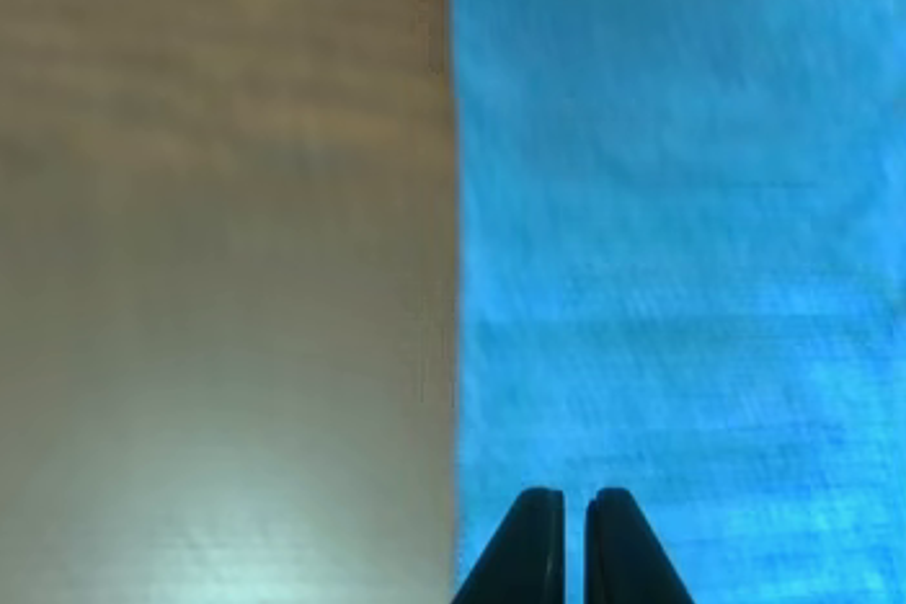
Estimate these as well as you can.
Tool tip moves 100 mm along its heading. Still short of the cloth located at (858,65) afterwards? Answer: Yep
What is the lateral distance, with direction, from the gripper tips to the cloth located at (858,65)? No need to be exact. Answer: 101 mm right
